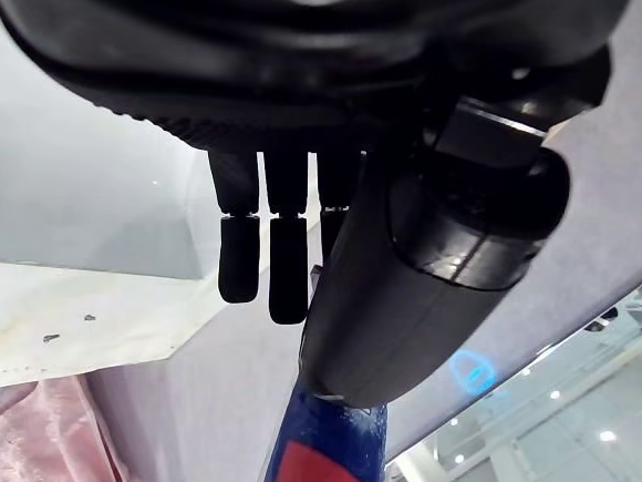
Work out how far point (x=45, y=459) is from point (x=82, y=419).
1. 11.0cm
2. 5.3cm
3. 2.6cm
1
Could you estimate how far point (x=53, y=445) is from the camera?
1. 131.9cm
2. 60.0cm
2
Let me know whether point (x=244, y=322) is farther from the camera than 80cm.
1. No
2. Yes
1
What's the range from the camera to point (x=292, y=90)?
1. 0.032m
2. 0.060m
2
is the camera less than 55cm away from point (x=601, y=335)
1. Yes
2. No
1
